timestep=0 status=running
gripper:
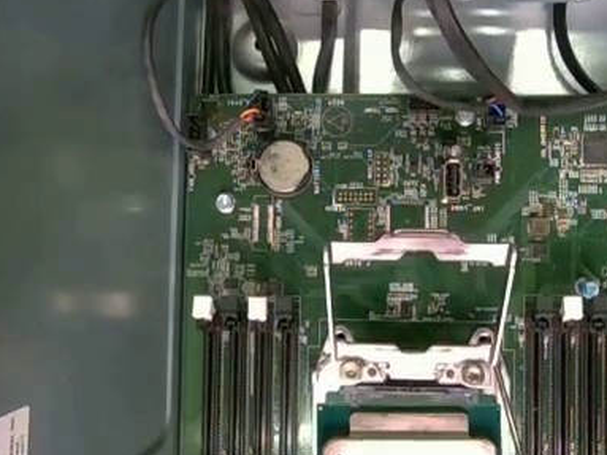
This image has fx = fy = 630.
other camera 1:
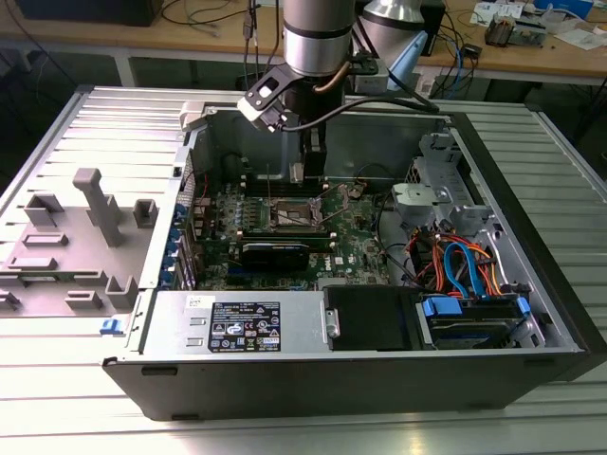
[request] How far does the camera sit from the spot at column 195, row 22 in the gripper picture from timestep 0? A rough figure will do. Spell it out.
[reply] two hundred sixty-four millimetres
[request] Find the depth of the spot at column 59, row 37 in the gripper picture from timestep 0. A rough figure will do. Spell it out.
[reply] one hundred sixty-three millimetres
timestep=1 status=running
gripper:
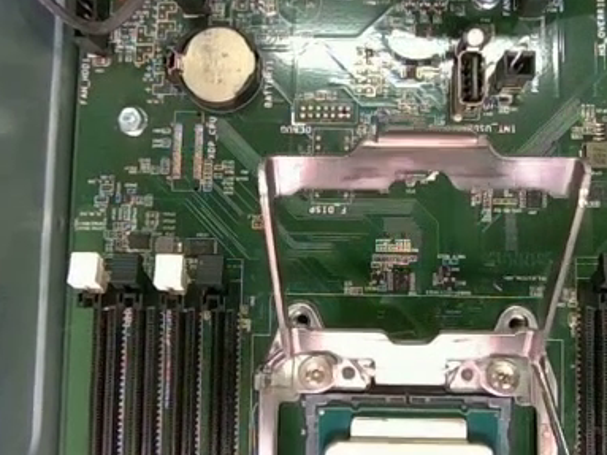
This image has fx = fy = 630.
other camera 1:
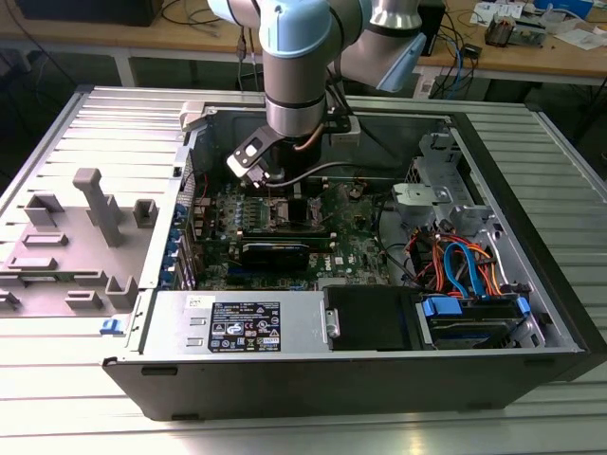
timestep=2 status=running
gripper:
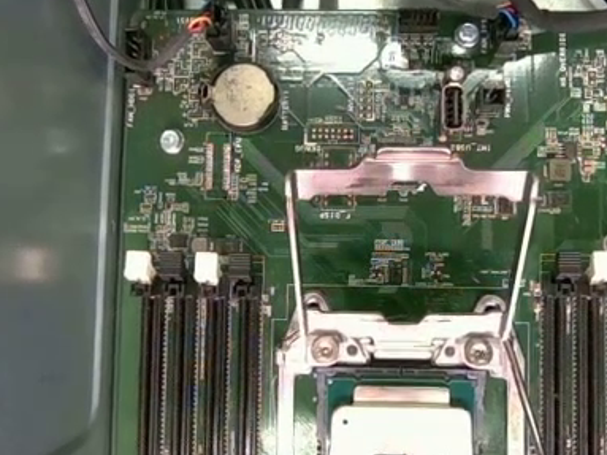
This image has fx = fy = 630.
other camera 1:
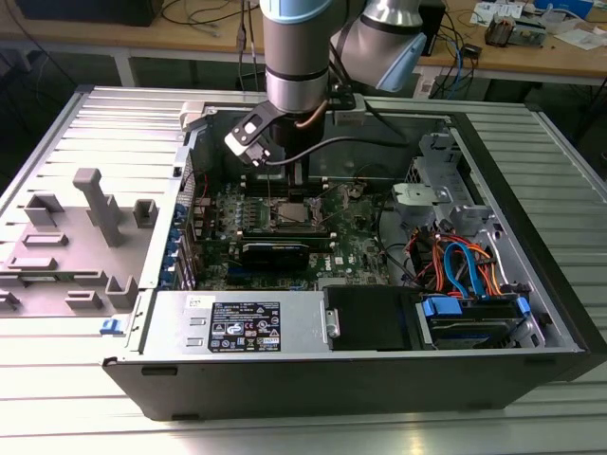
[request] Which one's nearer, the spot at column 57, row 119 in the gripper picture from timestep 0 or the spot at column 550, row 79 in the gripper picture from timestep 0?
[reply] the spot at column 57, row 119 in the gripper picture from timestep 0
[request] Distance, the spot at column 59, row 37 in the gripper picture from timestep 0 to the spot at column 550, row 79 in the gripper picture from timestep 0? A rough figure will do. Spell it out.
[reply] one hundred eighty-six millimetres
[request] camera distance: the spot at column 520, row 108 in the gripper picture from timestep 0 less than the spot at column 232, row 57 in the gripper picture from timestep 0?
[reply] yes
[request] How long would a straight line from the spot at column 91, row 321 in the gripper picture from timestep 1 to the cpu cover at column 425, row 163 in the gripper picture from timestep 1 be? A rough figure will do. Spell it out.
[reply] ninety-six millimetres
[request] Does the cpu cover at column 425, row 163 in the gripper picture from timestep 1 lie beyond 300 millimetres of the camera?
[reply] no
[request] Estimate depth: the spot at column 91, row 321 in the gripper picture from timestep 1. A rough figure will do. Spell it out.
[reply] one hundred sixty-nine millimetres
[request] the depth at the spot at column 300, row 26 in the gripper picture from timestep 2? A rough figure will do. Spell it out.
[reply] two hundred four millimetres
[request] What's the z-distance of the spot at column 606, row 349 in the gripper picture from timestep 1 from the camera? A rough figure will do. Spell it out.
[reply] one hundred fifty-two millimetres
